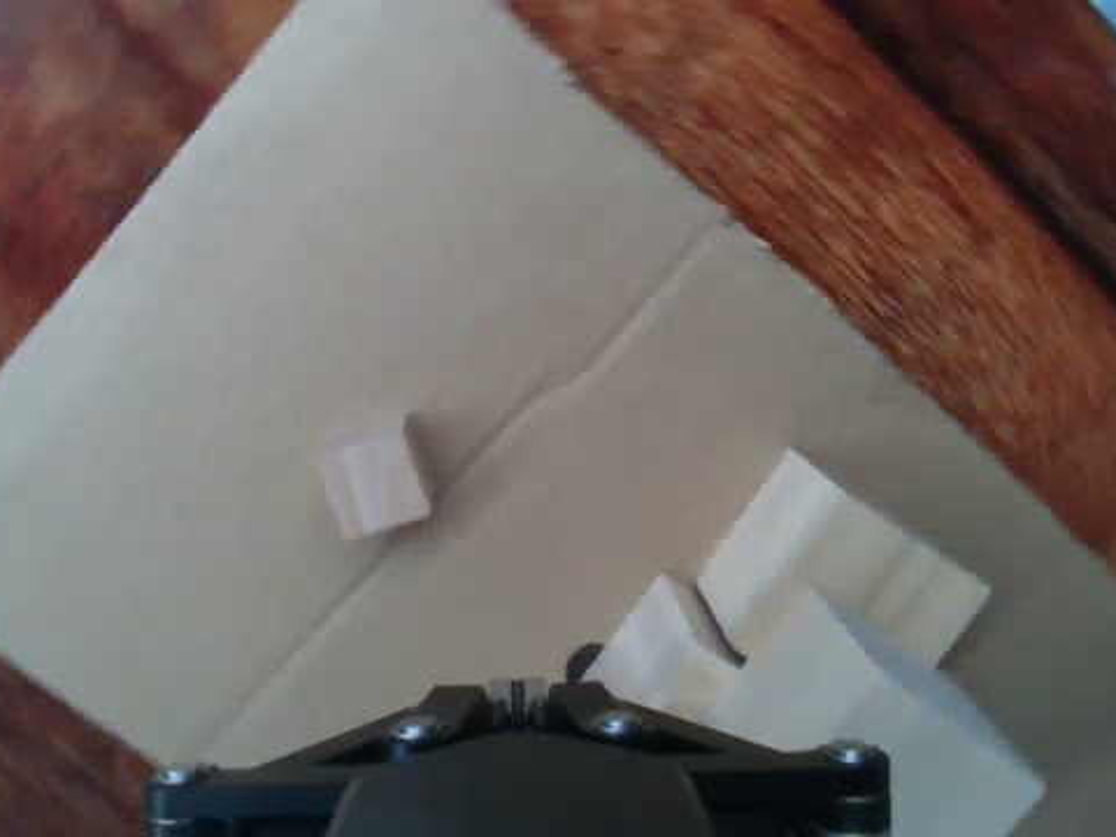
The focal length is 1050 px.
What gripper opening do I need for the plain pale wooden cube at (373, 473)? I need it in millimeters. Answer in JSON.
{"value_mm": 33}
